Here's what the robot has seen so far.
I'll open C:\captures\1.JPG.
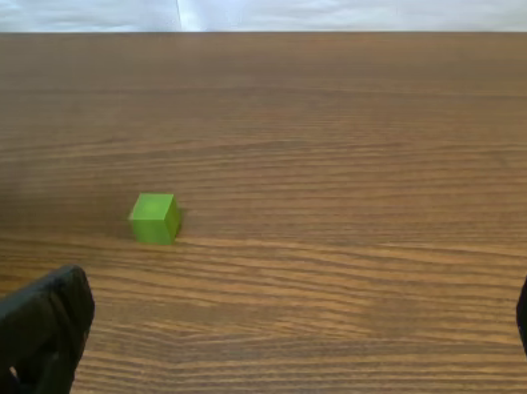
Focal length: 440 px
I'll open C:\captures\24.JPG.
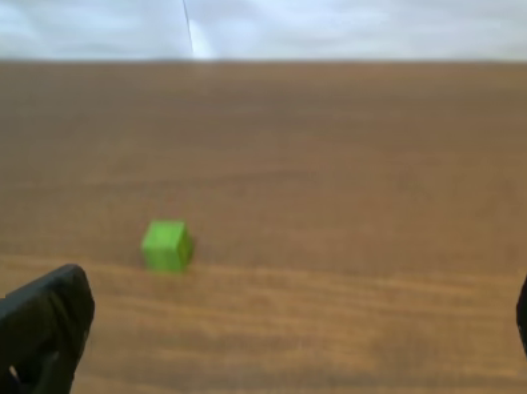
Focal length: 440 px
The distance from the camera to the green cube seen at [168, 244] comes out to 32.3 centimeters.
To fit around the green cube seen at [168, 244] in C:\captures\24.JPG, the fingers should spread 3.8 centimeters.
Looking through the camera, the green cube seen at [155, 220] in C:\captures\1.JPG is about 31.4 centimeters away.
